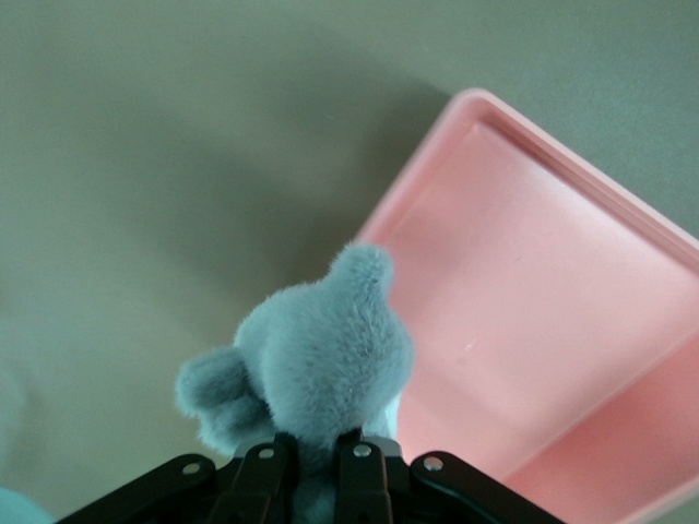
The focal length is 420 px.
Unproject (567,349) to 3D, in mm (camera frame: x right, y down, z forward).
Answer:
(171, 69, 334)

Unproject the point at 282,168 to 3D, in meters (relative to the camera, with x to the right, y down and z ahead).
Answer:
(-0.061, -0.083, 0.369)

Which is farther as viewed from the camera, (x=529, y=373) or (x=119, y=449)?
(x=119, y=449)

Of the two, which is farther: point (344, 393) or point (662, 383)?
point (662, 383)

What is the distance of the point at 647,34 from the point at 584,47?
1.33 inches

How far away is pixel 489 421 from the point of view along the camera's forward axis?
1.235ft

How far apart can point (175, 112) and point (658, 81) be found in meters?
0.379

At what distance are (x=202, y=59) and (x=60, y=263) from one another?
0.316 meters

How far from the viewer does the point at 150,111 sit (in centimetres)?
39.7

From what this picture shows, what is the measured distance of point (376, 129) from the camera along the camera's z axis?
0.332m

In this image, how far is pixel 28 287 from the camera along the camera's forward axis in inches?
21.15

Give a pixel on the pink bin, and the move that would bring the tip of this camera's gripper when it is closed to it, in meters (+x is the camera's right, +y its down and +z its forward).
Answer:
[547,306], offset (0.164, -0.026, 0.166)

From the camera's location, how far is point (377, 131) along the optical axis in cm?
33.3

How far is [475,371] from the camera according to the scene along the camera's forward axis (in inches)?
14.42

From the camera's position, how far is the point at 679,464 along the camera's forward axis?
25.4 cm

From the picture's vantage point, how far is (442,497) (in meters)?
0.100

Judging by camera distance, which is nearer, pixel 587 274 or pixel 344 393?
pixel 344 393

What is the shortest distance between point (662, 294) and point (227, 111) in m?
0.373
